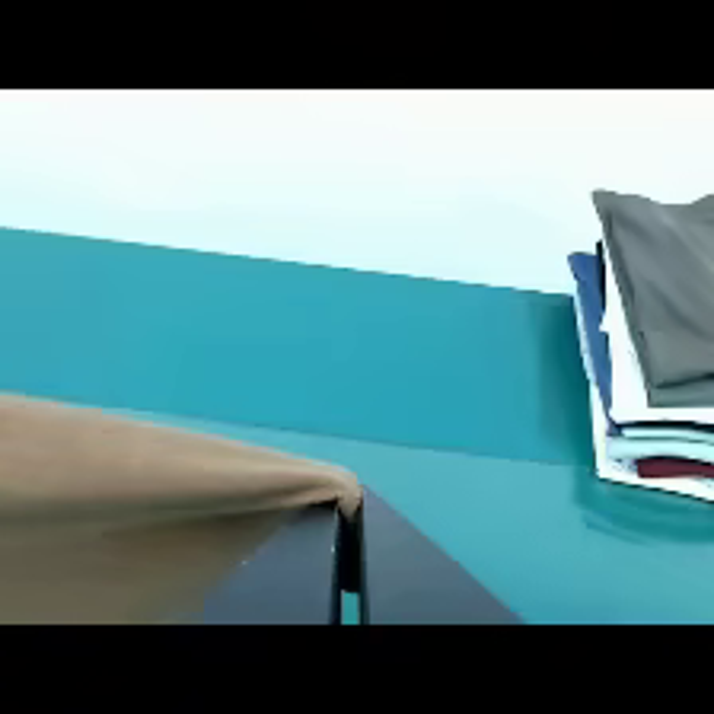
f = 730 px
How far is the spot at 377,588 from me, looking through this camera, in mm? I'd say 115 millimeters.
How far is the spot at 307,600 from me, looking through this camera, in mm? I'd say 113 millimeters.
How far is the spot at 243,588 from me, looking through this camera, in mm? I'd say 115 millimeters.
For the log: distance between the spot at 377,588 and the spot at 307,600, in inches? Just about 0.4 inches.
